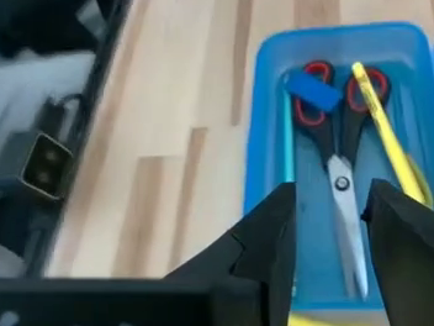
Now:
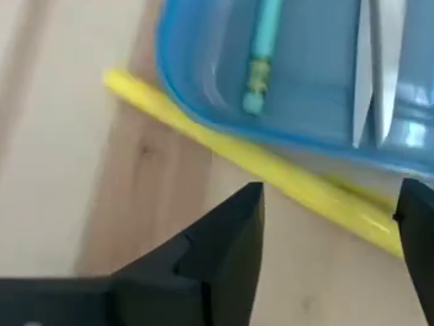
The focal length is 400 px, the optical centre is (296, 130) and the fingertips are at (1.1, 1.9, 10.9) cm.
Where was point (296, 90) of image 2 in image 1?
[312, 278]
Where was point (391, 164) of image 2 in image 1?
[375, 308]
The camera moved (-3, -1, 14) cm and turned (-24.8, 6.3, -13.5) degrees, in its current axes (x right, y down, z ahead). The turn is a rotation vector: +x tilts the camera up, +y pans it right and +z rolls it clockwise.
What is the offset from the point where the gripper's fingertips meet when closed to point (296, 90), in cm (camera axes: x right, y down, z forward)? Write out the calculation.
In image 1: (312, 278)
Lens distortion: small
Corrected for the turn = (312, 278) rotated by (24.8, -6.3, 13.5) degrees = (255, 95)
Disparity in x = 255 - 296 = -41 px
Pixels from centre = 255 - 296 = -41 px
Depth = (focal length × move right - pixels from centre × move ahead) / disparity = (400 × (-3) - (-41) × 14) / (-41) = (-1200 - (-574)) / (-41) = -626 / (-41) = 15.3 cm
Right of the camera = (x - centre x) × depth / focal length = (296 - 296) × 15.3 / 400 = 0.0 cm
Down from the camera = (y - centre y) × depth / focal length = (90 - 130) × 15.3 / 400 = -1.5 cm
Offset = (right, down, depth) - fingertips = (0.0, -1.5, 15.3) - (1.1, 1.9, 10.9) = (-1.1, -3.4, 4.4) cm
Between the fingers? no
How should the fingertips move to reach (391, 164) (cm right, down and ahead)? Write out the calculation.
In image 1: (375, 308)
Lens distortion: small
Corrected for the turn = (375, 308) rotated by (24.8, -6.3, 13.5) degrees = (305, 132)
Disparity in x = 305 - 391 = -86 px
Pixels from centre = 305 - 296 = 9 px
Depth = (focal length × move right - pixels from centre × move ahead) / disparity = (400 × (-3) - 9 × 14) / (-86) = (-1200 - 126) / (-86) = -1326 / (-86) = 15.4 cm
Right of the camera = (x - centre x) × depth / focal length = (391 - 296) × 15.4 / 400 = 3.7 cm
Down from the camera = (y - centre y) × depth / focal length = (164 - 130) × 15.4 / 400 = 1.3 cm
Offset = (right, down, depth) - fingertips = (3.7, 1.3, 15.4) - (1.1, 1.9, 10.9) = (2.6, -0.6, 4.5) cm
Between the fingers? no
